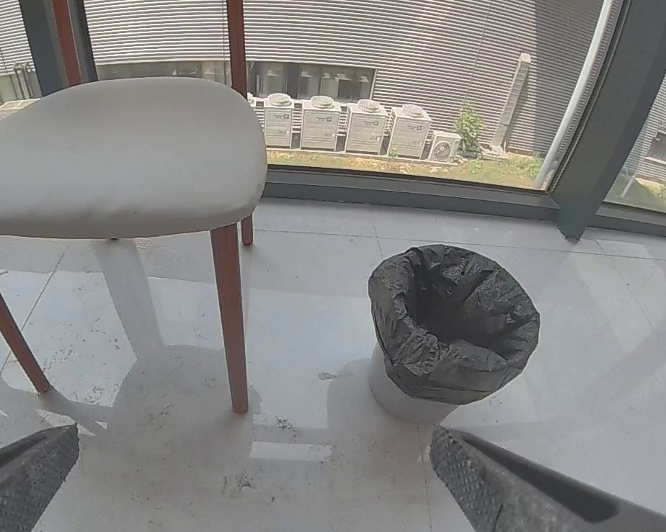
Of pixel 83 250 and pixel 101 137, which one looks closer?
pixel 101 137

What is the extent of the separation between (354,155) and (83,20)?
0.825 m

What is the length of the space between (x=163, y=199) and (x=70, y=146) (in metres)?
0.155

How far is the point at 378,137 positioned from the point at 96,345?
893 millimetres

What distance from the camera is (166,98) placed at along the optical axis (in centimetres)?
44.4

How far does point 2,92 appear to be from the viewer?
0.742m

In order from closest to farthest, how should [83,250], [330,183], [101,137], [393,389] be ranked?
[101,137] → [393,389] → [83,250] → [330,183]

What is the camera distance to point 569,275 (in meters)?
1.029

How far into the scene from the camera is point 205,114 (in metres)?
0.421

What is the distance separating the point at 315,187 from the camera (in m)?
1.037

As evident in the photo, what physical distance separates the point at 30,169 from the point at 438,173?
1.084 m

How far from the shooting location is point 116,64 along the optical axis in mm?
787

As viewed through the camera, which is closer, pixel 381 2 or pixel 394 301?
pixel 394 301

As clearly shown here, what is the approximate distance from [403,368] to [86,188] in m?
0.419

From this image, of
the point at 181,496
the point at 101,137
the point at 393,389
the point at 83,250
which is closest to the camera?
the point at 101,137

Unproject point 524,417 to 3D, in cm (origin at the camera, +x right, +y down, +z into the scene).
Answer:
(38.3, 29.1, 69.2)

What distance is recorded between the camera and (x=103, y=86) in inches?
18.31

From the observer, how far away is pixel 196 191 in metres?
0.310

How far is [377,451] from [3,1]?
1344 millimetres

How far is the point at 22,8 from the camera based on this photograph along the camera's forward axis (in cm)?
50.3

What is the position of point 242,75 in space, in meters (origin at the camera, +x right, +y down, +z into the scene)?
(-0.145, -0.330, 0.587)

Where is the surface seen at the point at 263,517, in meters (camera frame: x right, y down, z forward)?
(-0.086, 0.376, 0.491)

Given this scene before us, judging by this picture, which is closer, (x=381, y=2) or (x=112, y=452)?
(x=112, y=452)
